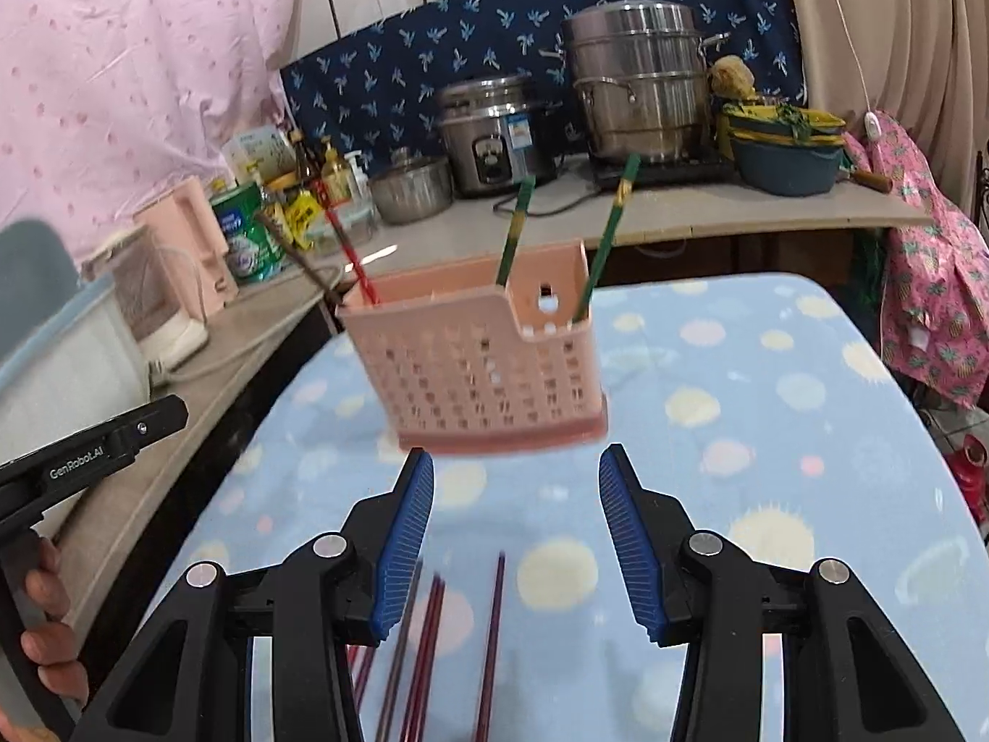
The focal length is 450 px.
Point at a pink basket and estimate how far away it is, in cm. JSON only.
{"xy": [475, 367], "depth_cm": 32.2}
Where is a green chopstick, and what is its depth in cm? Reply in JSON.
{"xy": [636, 161], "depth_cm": 29.0}
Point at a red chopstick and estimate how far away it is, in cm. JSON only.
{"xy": [499, 583], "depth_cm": 26.3}
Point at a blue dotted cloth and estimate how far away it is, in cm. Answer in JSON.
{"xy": [752, 406], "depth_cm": 33.6}
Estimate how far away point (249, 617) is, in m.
0.06
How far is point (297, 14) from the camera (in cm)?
97.5
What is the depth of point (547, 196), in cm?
86.9
